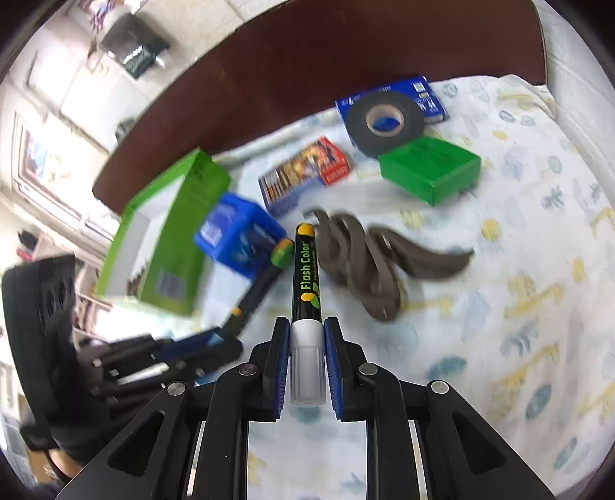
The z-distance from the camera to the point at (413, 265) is 13.3 cm.
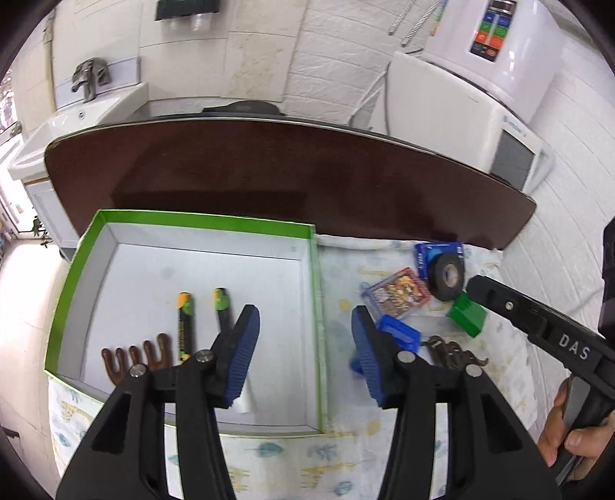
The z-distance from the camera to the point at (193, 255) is 27.0 cm.
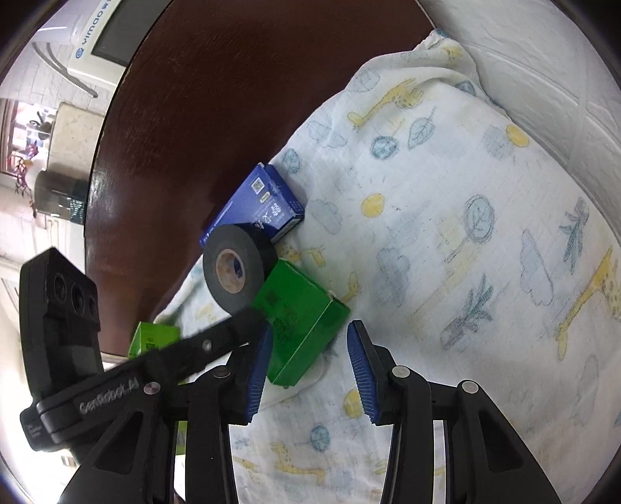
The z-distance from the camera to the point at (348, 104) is 12.5 cm.
